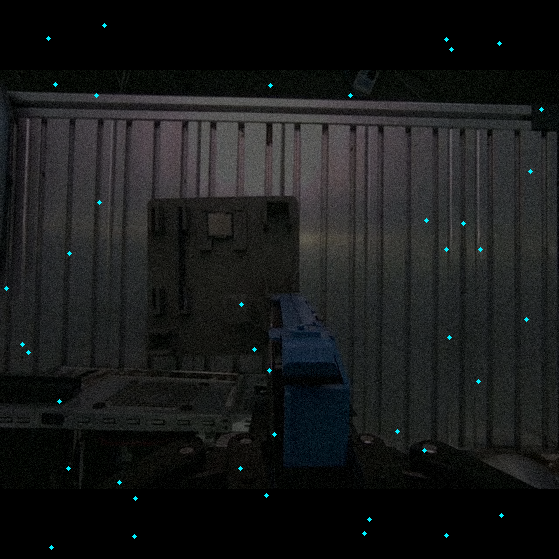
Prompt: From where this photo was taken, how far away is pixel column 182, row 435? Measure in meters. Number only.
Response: 0.321

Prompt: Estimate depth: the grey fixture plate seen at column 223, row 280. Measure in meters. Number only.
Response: 0.478

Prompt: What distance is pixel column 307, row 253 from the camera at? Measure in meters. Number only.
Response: 0.490

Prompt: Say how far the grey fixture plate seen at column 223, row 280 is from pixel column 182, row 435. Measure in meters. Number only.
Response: 0.214

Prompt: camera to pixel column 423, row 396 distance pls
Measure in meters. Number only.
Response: 0.486

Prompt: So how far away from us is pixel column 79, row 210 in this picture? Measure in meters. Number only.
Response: 0.486

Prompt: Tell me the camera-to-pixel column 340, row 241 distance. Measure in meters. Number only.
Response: 0.491

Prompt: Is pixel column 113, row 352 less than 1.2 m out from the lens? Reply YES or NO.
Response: YES

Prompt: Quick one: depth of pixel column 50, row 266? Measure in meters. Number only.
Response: 0.483

